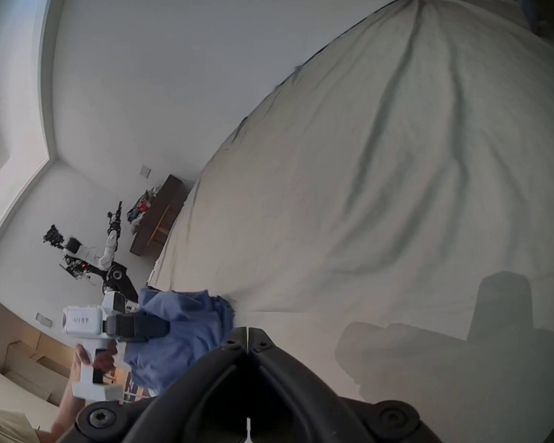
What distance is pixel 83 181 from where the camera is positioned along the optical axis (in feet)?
6.132

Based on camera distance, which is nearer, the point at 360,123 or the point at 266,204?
the point at 360,123

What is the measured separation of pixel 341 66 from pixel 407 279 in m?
0.615

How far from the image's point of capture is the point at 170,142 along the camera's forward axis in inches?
60.33

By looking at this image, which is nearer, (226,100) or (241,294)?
(241,294)

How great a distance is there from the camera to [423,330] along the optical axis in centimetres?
11.1

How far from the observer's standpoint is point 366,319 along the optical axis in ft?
0.490

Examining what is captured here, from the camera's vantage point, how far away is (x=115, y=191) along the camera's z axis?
2094 millimetres

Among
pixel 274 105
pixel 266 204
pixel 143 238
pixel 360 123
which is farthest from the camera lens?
pixel 143 238

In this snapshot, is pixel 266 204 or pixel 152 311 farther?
pixel 266 204

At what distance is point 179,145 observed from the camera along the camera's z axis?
1558 mm

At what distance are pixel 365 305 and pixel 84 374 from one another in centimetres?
45.3

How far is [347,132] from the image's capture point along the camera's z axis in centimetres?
31.1

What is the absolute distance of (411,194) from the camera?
174mm

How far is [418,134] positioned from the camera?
19.6 cm

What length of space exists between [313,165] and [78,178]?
116.01 inches

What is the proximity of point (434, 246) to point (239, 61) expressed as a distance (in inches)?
52.96

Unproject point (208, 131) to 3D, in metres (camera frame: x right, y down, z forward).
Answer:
(-0.489, -0.684, 1.444)

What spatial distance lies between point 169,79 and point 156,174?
3.330ft

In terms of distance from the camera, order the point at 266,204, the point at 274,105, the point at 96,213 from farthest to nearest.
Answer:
1. the point at 96,213
2. the point at 274,105
3. the point at 266,204

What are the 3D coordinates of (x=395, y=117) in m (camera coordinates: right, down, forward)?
(0.161, -0.140, 0.238)

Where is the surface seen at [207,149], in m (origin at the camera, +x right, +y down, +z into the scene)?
(-0.536, -0.585, 1.579)

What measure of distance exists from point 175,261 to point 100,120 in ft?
5.517
